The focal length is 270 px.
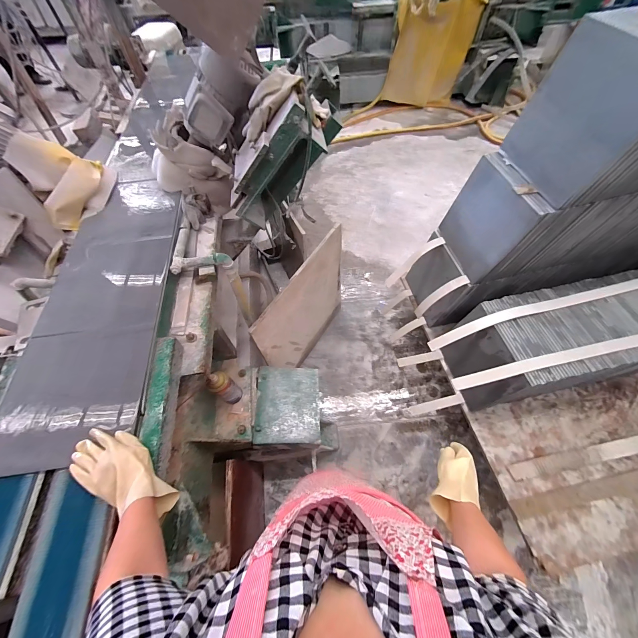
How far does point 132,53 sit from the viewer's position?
131.1 cm

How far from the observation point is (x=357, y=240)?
1955mm

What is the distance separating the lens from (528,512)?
1.020 metres

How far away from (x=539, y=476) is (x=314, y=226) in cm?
179.6

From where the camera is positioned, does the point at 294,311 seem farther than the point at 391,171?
No

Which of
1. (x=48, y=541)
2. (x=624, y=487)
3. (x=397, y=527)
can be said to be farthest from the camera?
(x=624, y=487)

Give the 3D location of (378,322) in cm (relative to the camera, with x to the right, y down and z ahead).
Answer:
(35.6, 2.3, 162.3)

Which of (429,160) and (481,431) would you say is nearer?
(481,431)

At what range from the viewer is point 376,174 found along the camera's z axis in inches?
88.23

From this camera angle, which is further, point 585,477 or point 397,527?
point 585,477

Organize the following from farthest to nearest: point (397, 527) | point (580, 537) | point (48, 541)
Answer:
point (580, 537) → point (48, 541) → point (397, 527)

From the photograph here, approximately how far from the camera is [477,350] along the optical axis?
111.7 cm

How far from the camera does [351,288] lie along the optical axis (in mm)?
1724

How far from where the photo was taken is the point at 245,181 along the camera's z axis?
2.311 ft

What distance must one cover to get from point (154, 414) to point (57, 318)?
0.395 metres

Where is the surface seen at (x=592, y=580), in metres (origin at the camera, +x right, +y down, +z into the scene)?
(1.121, 1.075, 1.120)

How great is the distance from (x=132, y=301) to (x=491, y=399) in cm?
129.9

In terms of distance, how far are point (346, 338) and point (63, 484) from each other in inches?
48.44

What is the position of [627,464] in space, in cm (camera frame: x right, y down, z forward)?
(133.7, 62.9, 118.2)

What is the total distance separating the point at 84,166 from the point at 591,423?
2.235m

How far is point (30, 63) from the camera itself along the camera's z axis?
170.6 centimetres

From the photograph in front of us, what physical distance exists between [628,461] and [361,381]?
1.189 meters

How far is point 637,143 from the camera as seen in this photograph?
66.0 centimetres
